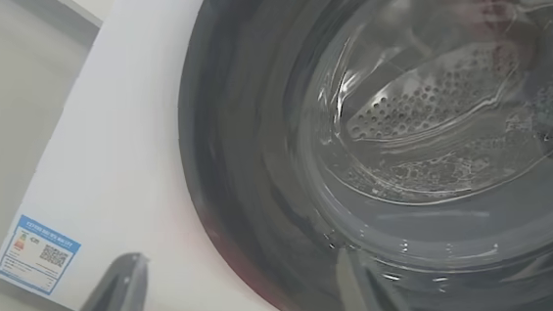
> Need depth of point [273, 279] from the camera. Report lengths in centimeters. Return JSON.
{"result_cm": 46.5}
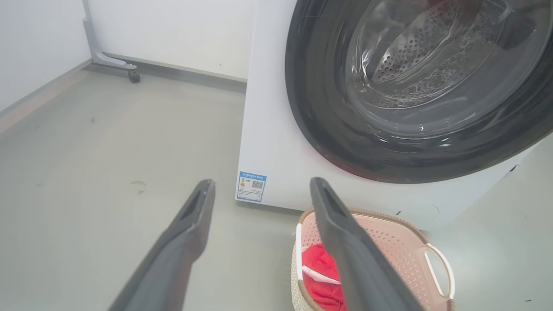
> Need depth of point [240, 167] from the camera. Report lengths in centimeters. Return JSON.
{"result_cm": 58.5}
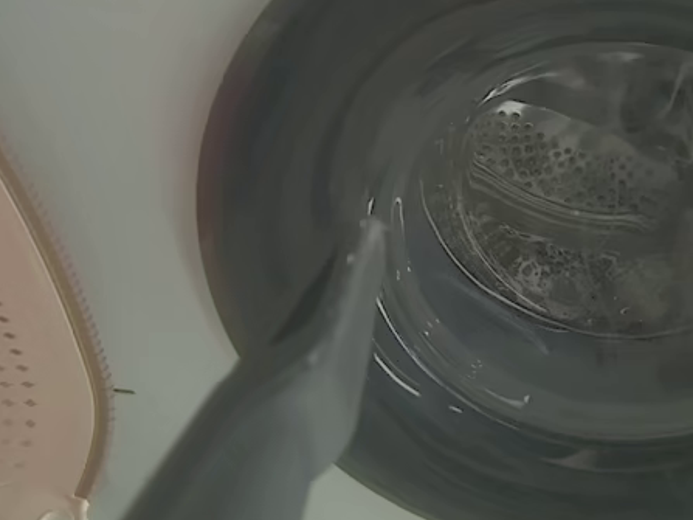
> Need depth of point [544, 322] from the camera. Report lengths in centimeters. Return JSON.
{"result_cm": 52.0}
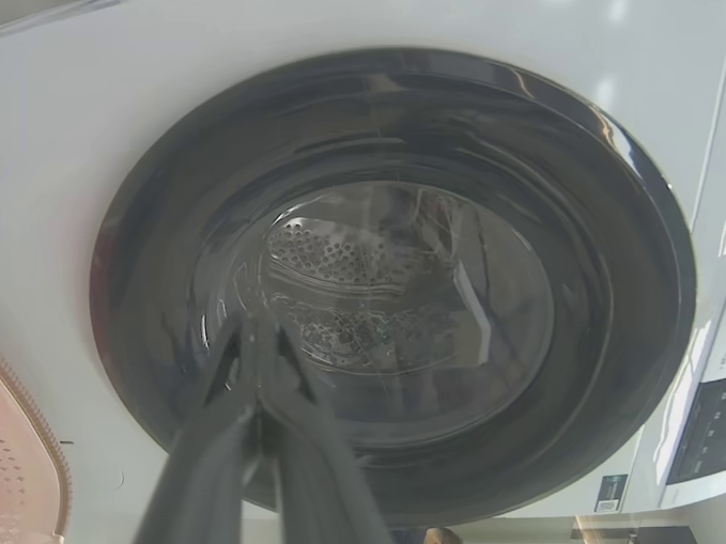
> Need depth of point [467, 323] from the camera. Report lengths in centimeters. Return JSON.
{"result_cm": 49.8}
